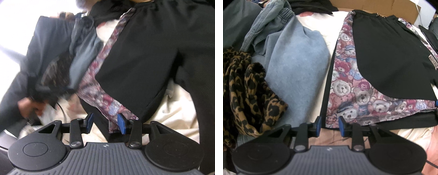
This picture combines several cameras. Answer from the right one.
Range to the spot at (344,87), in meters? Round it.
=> 0.21
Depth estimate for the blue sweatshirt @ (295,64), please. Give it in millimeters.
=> 207
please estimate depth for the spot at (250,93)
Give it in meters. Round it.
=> 0.13
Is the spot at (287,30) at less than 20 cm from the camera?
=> no
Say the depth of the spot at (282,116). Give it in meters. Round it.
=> 0.17
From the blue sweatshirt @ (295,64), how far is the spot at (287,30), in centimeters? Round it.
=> 14
